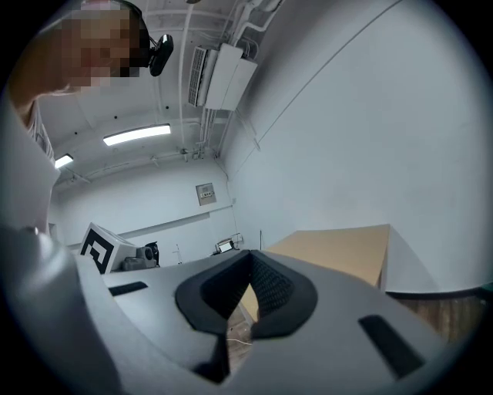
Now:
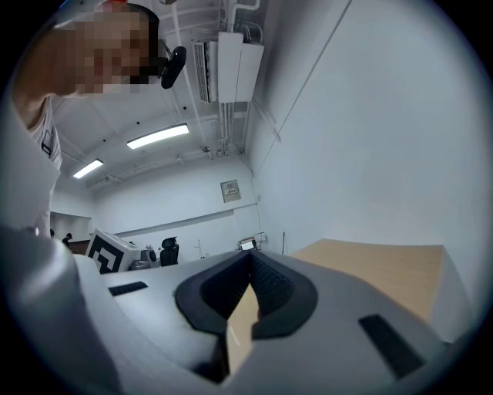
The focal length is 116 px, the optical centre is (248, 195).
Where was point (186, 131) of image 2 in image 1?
[168, 132]
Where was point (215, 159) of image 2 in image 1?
[190, 161]
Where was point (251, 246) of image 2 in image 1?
[229, 247]
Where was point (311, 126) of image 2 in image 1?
[288, 141]
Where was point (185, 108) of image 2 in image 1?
[167, 107]
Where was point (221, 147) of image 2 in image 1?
[198, 150]
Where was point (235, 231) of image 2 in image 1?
[211, 233]
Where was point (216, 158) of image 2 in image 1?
[191, 161]
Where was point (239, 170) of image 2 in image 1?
[214, 174]
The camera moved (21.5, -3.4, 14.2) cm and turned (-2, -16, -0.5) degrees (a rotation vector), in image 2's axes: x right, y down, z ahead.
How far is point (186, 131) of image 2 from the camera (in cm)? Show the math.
In image 1: (168, 132)
Lens distortion: too large to triangulate
Depth by eye ≈ 173.3 cm
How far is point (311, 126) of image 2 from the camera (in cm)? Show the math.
In image 1: (288, 141)
Lens distortion: too large to triangulate
Depth by eye ≈ 87.6 cm
